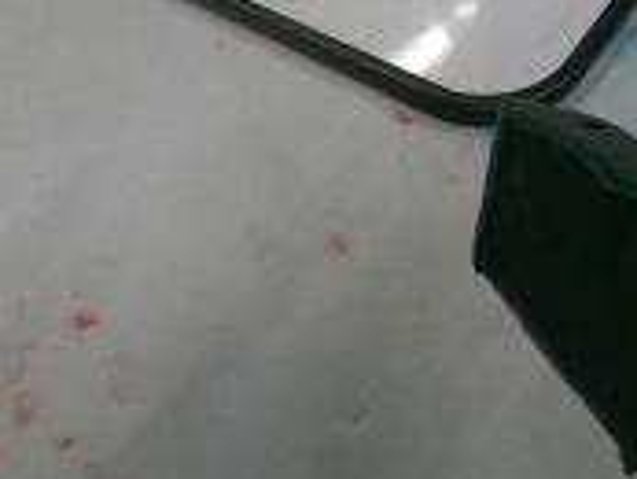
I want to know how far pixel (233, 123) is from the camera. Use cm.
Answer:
15.4
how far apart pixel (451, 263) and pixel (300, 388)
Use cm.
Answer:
3.3
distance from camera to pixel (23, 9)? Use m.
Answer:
0.173
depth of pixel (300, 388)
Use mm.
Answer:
129
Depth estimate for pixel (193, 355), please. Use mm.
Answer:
132
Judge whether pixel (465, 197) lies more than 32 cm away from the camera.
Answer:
nope
